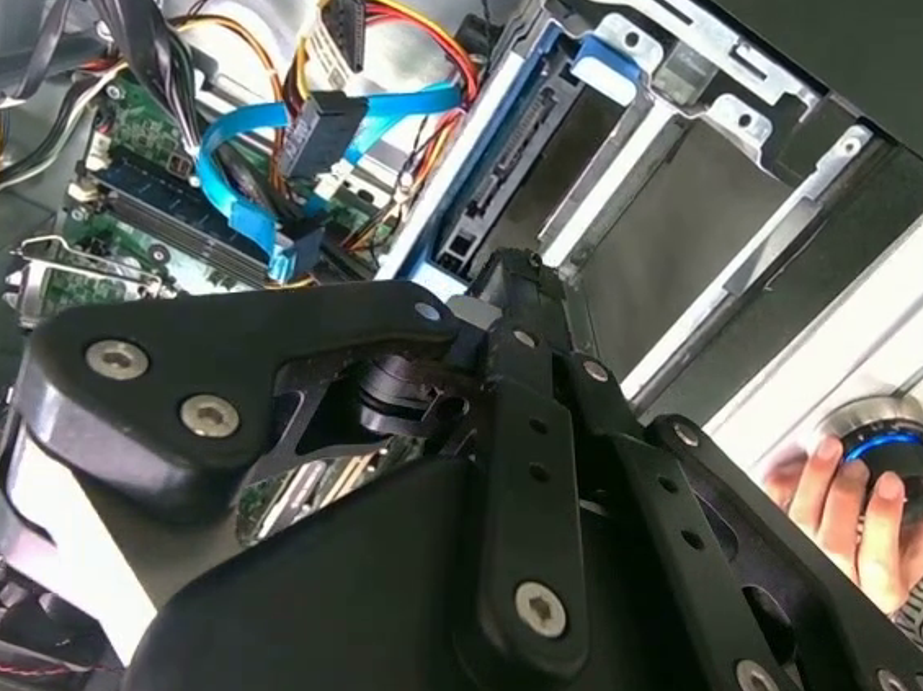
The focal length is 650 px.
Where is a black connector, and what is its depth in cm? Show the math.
Location: (322, 131)
Opposite edges: (295, 178), (344, 93)
Span in the image = sqrt((344 - 295)^2 + (178 - 93)^2) = 98 px
Actual span: about 2.3 cm
Depth = focal length * actual span / span in the image = 650 * 2.3 / 98 = 15.3 cm
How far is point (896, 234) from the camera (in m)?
0.160
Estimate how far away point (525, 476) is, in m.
0.080
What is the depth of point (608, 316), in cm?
29.0
